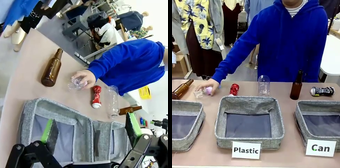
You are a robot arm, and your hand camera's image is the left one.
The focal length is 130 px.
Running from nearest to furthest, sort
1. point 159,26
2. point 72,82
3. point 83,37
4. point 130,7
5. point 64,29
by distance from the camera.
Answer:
point 72,82, point 64,29, point 83,37, point 159,26, point 130,7

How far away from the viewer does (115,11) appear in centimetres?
457.9

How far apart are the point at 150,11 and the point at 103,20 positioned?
2.567 meters

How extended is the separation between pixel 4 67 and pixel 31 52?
0.992 metres

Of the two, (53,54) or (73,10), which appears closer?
(53,54)

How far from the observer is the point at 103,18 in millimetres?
2406

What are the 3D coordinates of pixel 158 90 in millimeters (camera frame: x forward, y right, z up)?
(3497, 2348, -207)

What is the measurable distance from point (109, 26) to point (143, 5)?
2669 millimetres

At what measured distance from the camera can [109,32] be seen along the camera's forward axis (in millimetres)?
2462

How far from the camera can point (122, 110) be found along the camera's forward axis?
0.967 m

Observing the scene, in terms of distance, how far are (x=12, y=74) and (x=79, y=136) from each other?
36.2 centimetres

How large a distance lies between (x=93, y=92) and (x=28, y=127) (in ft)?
1.631

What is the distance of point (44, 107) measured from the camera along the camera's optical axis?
40.8 cm

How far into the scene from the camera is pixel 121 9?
4.271 metres

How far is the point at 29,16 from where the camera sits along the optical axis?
1.068 meters

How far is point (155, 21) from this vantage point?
3.590m

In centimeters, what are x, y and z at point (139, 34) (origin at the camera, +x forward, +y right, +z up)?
(380.6, 187.4, 168.7)

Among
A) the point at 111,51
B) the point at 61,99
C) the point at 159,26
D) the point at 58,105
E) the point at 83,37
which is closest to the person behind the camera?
the point at 58,105

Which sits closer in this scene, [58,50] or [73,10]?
[58,50]

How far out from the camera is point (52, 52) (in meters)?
0.558

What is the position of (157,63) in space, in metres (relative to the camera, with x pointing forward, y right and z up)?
(0.794, 0.518, 0.148)

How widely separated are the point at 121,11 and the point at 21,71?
16.725ft

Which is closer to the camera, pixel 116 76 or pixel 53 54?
pixel 53 54
